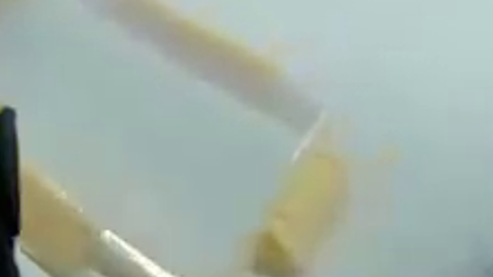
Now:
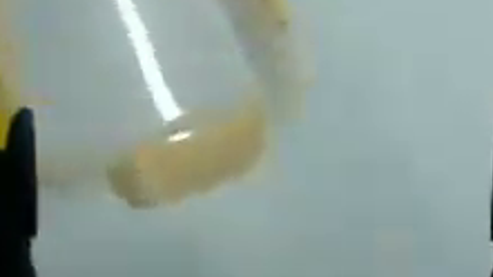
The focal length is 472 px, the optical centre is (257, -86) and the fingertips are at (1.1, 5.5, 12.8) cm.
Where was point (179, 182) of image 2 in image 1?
[311, 240]
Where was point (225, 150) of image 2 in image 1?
[327, 195]
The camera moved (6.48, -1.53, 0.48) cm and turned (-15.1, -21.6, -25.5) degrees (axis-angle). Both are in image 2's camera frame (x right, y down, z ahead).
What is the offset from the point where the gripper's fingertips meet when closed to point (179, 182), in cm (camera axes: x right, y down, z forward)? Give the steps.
Same point in image 1: (311, 240)
Lens distortion: significant, but it mostly cancels in the depth
Without the rotation = (311, 240) rotated by (15.1, 21.6, 25.5) degrees = (365, 126)
Parallax in x = 365 - 179 = 186 px
Pixels from centre = 365 - 257 = 108 px
Depth = (focal length * move right - pixels from centre * move ahead) / parallax = (472 * 6.48 - 108 * 0.48) / 186 = (3058.56 - 51.84) / 186 = 3006.72 / 186 = 16.2 cm
Right of the camera ≈ -3.0 cm
Down from the camera ≈ 10.5 cm
Offset = (right, down, depth) - fingertips = (-3.0, 10.5, 16.2) - (1.1, 5.5, 12.8) = (-4.1, 5.0, 3.4) cm
Between the fingers? no
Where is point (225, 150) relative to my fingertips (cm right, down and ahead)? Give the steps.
Same point in image 1: (327, 195)
Lens distortion: significant, but it mostly cancels in the depth
Without the rotation = (327, 195) rotated by (15.1, 21.6, 25.5) degrees = (398, 104)
Parallax in x = 398 - 225 = 173 px
Pixels from centre = 398 - 257 = 141 px
Depth = (focal length * move right - pixels from centre * move ahead) / parallax = (472 * 6.48 - 141 * 0.48) / 173 = (3058.56 - 67.68) / 173 = 2990.88 / 173 = 17.3 cm
Right of the camera ≈ -1.3 cm
Down from the camera ≈ 9.5 cm
Offset = (right, down, depth) - fingertips = (-1.3, 9.5, 17.3) - (1.1, 5.5, 12.8) = (-2.4, 4.0, 4.5) cm
Between the fingers? no
